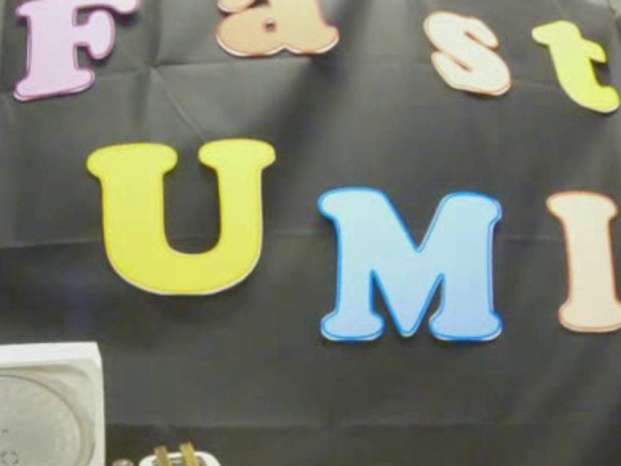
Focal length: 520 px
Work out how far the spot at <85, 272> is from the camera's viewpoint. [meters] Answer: approx. 0.944 meters
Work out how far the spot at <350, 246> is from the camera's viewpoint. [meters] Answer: approx. 0.994 meters
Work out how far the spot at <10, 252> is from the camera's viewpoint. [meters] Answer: approx. 0.932 meters
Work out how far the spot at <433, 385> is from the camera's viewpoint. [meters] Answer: approx. 0.964 meters
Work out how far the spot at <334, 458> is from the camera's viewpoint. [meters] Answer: approx. 0.934 meters
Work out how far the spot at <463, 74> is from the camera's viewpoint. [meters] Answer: approx. 1.041 meters
